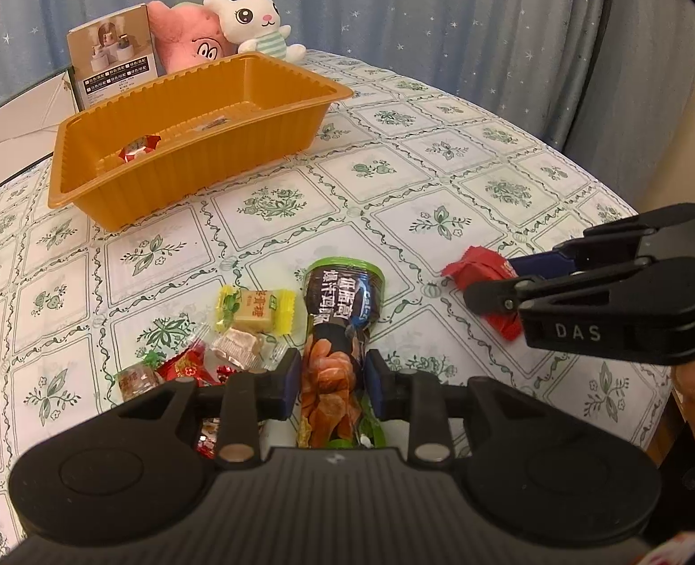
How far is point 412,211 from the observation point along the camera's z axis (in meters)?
0.256

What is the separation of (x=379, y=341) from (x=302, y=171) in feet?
0.581

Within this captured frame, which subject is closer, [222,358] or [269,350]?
[222,358]

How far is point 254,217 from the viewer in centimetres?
24.4

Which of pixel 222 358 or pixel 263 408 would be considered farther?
pixel 222 358

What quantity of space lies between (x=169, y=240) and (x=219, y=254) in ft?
0.155

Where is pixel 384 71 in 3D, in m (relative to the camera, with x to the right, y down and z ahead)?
(0.069, -0.374, 0.506)

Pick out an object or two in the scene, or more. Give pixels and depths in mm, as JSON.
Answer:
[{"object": "dark pouch", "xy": [340, 325], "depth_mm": 157}, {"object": "yellow candy", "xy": [255, 309], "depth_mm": 179}]

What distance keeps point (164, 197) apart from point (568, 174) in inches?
16.84

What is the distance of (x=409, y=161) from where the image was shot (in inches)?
12.10

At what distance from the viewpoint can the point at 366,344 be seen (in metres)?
0.174

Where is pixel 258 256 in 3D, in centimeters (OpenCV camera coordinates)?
(-6.0, -1.7, 22.0)

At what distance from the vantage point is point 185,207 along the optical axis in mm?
251

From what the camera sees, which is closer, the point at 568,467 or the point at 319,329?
the point at 568,467

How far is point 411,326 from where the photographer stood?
0.189 m

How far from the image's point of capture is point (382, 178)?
28.3cm

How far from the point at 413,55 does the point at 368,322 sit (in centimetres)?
90.5

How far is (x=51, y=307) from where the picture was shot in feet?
0.586
